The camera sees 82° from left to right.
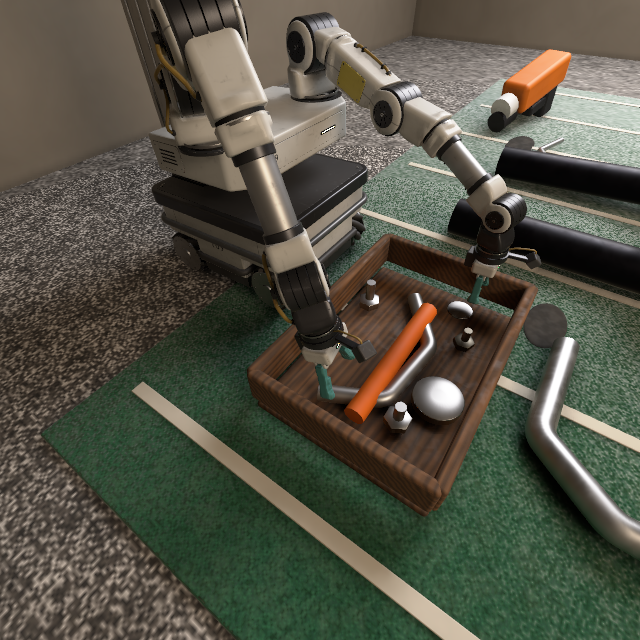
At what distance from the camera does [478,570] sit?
567 mm

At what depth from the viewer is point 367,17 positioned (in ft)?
9.352

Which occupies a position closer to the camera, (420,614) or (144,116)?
(420,614)

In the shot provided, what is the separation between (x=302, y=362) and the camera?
832 millimetres

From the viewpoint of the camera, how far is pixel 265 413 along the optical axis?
0.755 metres

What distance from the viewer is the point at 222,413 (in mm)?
755

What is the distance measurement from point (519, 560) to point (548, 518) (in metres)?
0.092

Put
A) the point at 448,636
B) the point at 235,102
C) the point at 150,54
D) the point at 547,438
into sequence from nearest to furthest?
the point at 235,102 < the point at 448,636 < the point at 547,438 < the point at 150,54

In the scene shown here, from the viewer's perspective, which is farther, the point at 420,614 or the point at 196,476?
the point at 196,476

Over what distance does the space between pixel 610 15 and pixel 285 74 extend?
2.459 metres

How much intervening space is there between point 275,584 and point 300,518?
0.096 metres

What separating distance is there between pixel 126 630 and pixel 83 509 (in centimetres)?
21.0

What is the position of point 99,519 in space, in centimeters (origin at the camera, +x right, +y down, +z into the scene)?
(-37.9, 34.3, 63.4)

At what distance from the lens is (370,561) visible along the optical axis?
572 millimetres

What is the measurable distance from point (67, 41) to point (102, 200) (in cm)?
64.0

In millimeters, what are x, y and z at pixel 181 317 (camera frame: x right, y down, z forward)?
(-362, -7, 965)

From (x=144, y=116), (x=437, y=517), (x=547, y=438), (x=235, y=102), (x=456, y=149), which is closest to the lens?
(x=235, y=102)

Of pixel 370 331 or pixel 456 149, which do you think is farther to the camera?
pixel 370 331

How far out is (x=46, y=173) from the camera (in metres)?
1.542

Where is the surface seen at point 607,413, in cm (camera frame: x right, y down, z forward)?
(58.2, 18.9, 74.7)

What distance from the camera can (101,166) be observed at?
1595mm

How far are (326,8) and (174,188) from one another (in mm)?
2351

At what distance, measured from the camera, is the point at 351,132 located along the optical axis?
183.7 cm
